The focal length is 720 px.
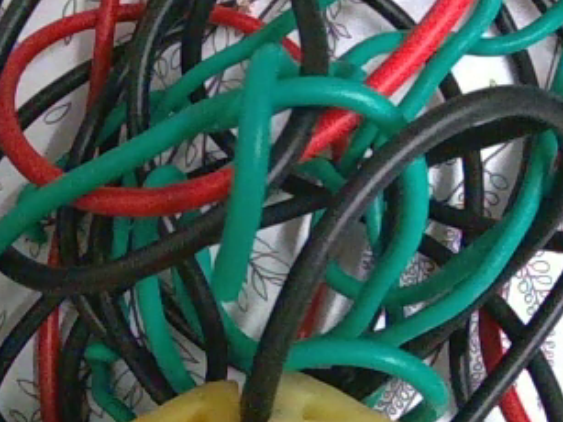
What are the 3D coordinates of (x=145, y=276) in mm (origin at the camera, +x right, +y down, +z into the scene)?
(-16, 8, 86)

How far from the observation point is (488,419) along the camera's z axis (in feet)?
0.387

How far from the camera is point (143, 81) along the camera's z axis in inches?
4.16

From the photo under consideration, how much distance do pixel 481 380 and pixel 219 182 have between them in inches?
2.12

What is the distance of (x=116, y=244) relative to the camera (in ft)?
0.357

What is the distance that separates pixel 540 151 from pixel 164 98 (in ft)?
0.183

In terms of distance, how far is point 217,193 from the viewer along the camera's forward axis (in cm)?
8.4

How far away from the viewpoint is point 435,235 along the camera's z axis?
122 millimetres

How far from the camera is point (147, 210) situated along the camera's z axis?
89mm

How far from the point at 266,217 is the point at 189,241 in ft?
0.101

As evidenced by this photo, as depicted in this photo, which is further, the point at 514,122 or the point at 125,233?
the point at 125,233

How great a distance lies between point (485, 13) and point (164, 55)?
0.179ft

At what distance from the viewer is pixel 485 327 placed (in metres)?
0.115

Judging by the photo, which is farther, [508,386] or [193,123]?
[508,386]

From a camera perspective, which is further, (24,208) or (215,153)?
(215,153)

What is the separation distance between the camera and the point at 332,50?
12.7cm

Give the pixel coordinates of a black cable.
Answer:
[422, 131]

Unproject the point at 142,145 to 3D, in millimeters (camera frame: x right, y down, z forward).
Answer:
(-17, -8, 87)
